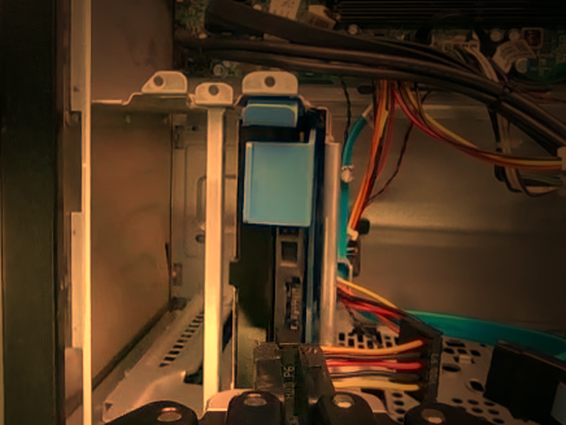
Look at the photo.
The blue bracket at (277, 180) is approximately 0.022 metres in width.
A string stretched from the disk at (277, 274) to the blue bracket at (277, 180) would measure 0.032 metres.
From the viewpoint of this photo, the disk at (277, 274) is 0.169 metres away.
